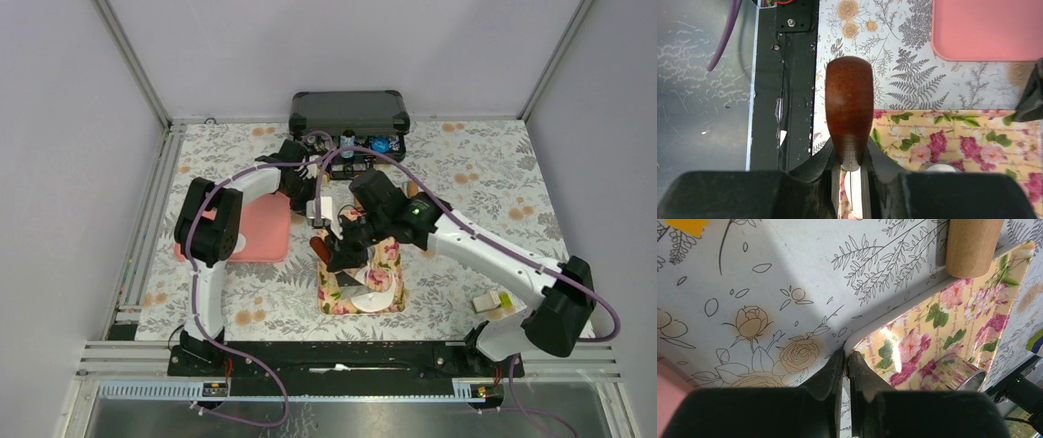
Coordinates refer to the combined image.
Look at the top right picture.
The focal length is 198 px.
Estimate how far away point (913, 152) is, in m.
0.323
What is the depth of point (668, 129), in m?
0.410
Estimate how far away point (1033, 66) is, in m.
0.303
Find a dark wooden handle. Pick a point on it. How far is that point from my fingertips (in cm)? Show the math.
Where the fingertips would meet: at (850, 136), depth ≈ 14.9 cm
Dark wooden handle: at (848, 100), depth ≈ 6.1 cm
Forward = object depth - fingertip depth = 6.1 - 14.9 = -8.8 cm
Right of the fingertips ≈ 0.0 cm
Down from the fingertips ≈ -2.2 cm
Straight-line distance = sqrt(forward^2 + right^2 + down^2) = sqrt((-8.8)^2 + 0.0^2 + (-2.2)^2) = 9.1 cm
